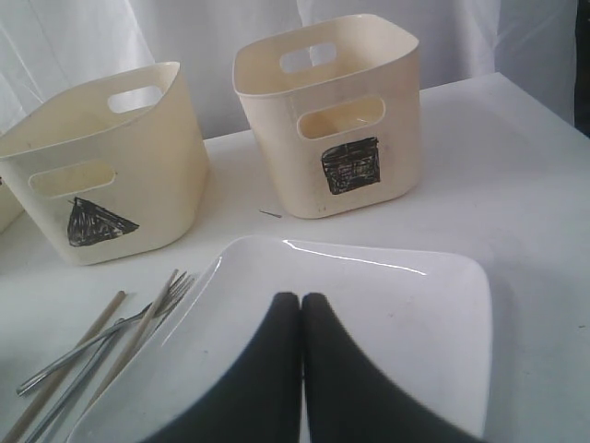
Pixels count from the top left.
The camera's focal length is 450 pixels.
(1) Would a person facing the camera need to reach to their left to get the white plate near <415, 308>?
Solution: yes
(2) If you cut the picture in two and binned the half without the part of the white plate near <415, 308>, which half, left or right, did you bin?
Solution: left
